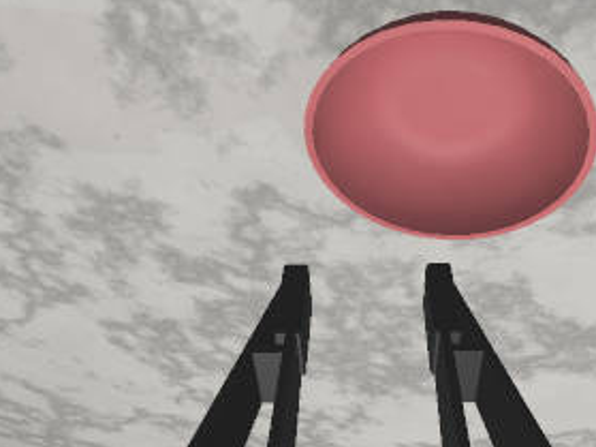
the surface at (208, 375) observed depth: 47.7 centimeters.
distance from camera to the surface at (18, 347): 51.0 centimeters.
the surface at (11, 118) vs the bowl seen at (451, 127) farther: The surface at (11, 118).
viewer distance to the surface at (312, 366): 42.6 centimeters.
